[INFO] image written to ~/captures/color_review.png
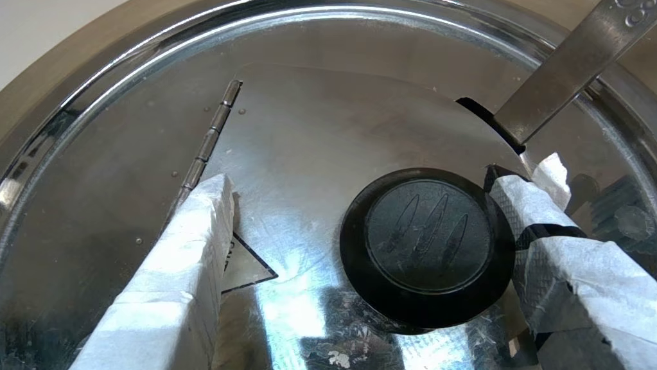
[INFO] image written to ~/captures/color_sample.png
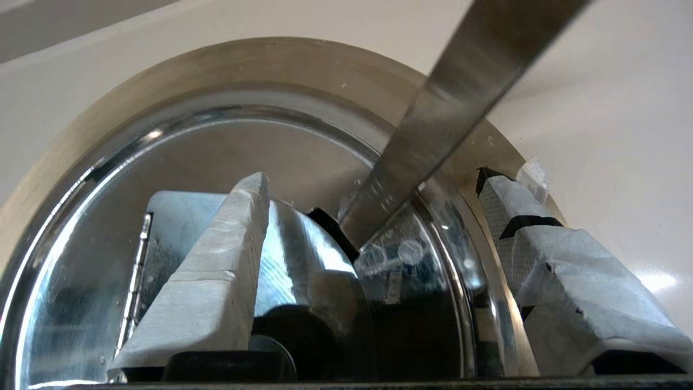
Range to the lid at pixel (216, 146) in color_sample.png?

Depth: 0.144 meters.

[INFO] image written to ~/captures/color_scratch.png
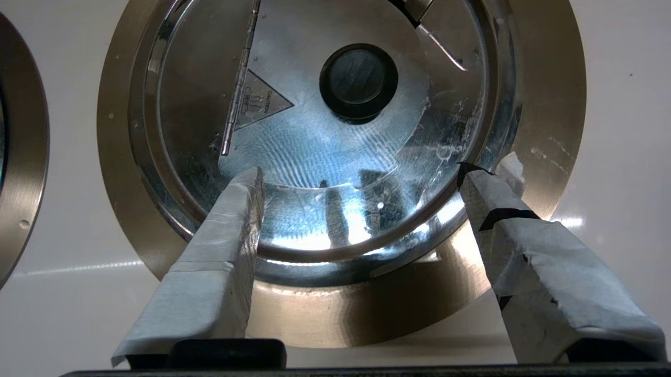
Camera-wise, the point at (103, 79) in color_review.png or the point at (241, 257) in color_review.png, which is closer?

The point at (241, 257) in color_review.png, by the look of it.

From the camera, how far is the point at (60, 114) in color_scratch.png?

Somewhere near 0.240 meters.

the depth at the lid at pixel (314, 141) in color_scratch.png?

That's 0.203 meters.

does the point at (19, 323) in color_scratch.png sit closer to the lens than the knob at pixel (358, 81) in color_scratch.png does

No.

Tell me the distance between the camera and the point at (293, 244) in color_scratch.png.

Around 0.197 meters.

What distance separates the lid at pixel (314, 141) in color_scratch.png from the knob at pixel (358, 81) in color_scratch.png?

About 0.043 meters, straight-line.

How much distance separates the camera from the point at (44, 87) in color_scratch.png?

Depth: 0.244 meters.

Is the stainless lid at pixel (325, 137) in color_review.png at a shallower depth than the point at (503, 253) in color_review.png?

No.

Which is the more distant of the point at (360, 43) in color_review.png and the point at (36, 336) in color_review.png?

The point at (360, 43) in color_review.png is the farther one.

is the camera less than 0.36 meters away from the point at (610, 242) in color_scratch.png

Yes.

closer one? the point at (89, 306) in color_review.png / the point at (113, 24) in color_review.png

It looks like the point at (89, 306) in color_review.png is nearer.

